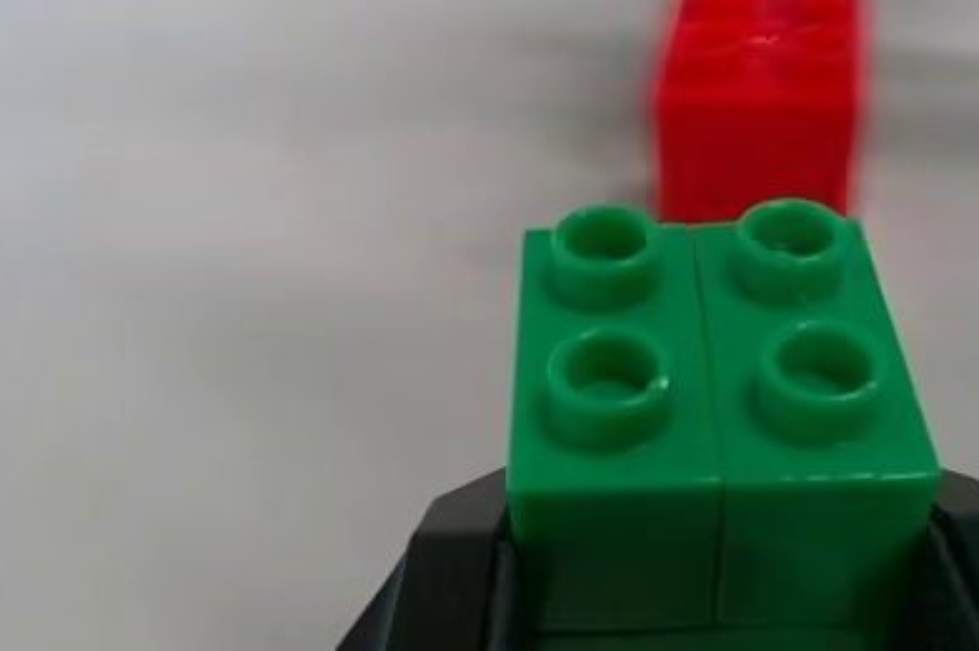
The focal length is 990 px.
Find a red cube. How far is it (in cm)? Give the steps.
Pixel: (757, 76)
Opposite edges: (649, 96), (867, 96)
Size in pixels = 867 − 649 = 218 px
True size ≈ 3.0 cm
Distance from the camera = focal length × true size ÷ size in pixels = 990 × 3.0 ÷ 218 = 13.6 cm
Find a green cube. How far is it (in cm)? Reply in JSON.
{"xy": [729, 416], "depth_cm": 7.9}
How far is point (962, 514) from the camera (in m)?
0.08
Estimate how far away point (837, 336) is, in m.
0.08
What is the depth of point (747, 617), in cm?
8.4
